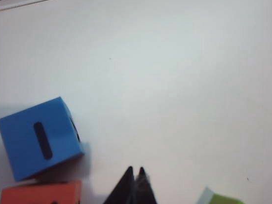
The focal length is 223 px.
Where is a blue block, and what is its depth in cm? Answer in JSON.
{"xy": [40, 137], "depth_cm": 18.1}
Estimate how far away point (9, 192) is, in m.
0.16
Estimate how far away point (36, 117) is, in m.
0.18
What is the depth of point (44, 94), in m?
0.24
